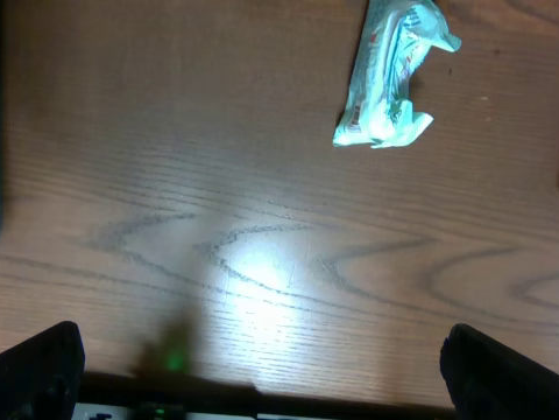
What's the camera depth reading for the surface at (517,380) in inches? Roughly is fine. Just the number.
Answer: 3
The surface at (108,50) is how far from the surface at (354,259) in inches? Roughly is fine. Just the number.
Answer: 11
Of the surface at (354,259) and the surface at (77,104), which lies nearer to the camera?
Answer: surface at (77,104)
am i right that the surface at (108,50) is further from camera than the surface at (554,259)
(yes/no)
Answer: No
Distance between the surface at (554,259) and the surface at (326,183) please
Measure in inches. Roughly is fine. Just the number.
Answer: 9
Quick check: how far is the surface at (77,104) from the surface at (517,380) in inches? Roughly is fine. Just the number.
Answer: 13
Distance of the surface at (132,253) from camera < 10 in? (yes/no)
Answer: No
